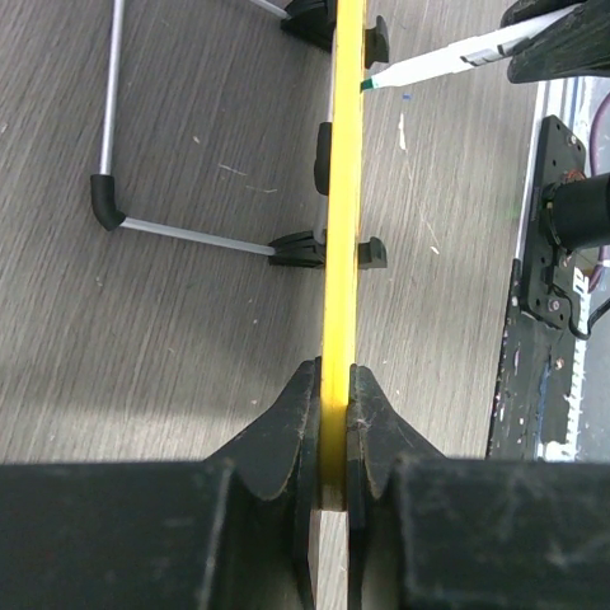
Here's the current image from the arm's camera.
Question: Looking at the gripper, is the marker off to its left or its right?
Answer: right

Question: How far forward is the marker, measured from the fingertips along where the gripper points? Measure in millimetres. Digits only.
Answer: 108

